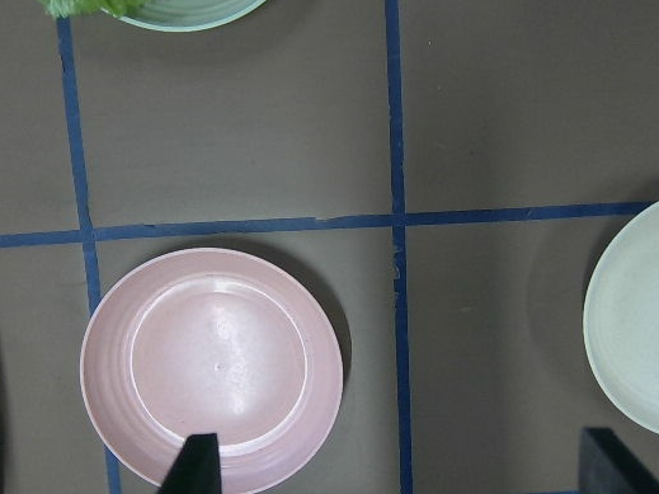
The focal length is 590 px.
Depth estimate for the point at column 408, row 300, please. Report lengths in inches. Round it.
19 in.

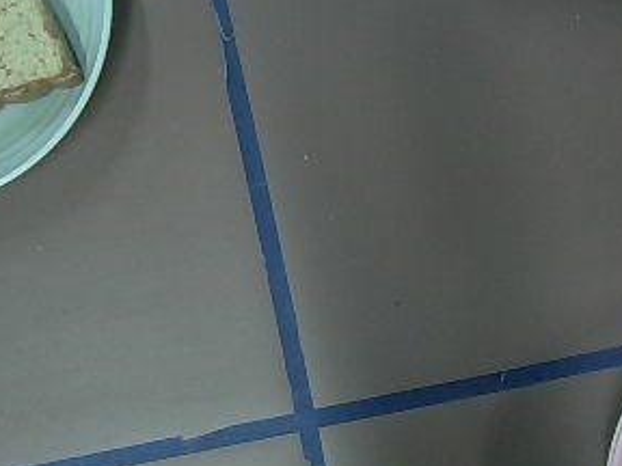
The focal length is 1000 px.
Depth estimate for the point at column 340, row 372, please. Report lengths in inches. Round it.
20 in.

